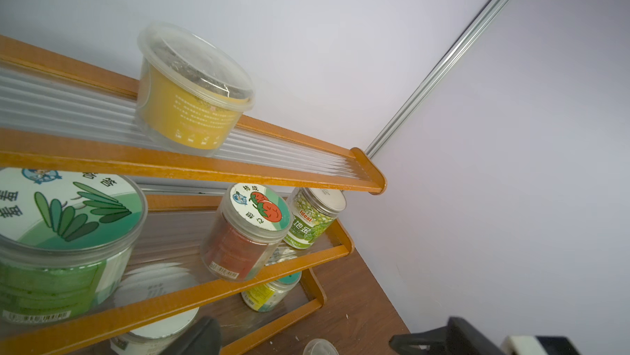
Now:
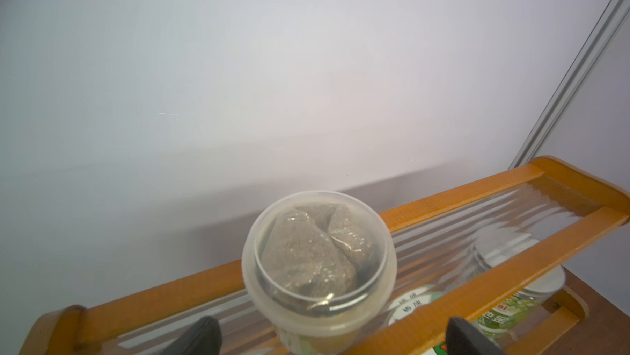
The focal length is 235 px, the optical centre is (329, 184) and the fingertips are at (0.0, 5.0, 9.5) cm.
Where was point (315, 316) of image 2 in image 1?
[187, 76]
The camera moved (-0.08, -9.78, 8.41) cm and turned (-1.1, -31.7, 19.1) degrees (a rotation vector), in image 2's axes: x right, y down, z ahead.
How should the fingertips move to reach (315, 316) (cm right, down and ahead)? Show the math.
In image 1: (187, 76)
Lens distortion: small, but non-square pixels can throw off triangulation
Depth by eye ≈ 9.6 cm
Right of the camera ≈ -0.6 cm
Down from the camera ≈ 5.0 cm
Offset = (right, down, depth) − fingertips = (-0.6, 5.0, 9.6) − (0.0, 5.0, 9.5) = (-0.6, 0.0, 0.1) cm
Would the fingertips close on that exact spot? yes
